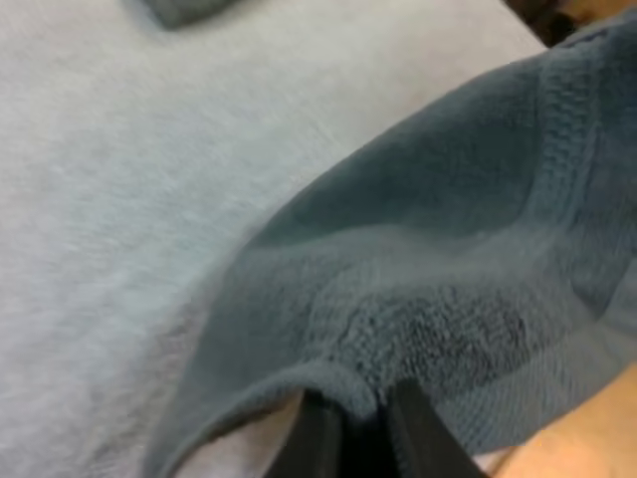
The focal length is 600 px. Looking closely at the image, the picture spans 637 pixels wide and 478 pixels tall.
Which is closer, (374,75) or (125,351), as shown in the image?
(125,351)

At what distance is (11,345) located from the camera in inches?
13.41

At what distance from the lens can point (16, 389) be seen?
1.093 feet

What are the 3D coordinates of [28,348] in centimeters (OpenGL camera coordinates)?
(-17.0, -5.5, -34.3)

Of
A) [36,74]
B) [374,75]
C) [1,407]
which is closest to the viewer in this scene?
[1,407]

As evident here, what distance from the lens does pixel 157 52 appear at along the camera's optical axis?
1.442 feet

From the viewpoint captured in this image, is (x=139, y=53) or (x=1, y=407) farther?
(x=139, y=53)

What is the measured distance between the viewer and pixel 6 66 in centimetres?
40.1

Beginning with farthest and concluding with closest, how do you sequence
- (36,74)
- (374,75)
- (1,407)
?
(374,75)
(36,74)
(1,407)

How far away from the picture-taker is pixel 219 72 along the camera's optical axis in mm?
450

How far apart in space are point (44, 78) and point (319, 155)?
0.633ft

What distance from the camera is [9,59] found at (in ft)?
1.327

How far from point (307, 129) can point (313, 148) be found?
16 millimetres

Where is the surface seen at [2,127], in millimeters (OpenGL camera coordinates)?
(-207, 77, -384)

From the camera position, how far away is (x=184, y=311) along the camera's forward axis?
37.7 cm

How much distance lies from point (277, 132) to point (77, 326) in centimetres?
19.2

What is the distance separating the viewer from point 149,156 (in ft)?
1.334

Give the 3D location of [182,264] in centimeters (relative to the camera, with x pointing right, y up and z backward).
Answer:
(-9.5, -0.9, -38.8)

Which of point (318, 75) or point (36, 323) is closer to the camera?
point (36, 323)

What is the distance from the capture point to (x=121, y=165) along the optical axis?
0.399m

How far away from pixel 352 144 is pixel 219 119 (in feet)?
0.333

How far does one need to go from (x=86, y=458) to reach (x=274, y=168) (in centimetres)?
22.0

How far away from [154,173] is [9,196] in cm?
8.7
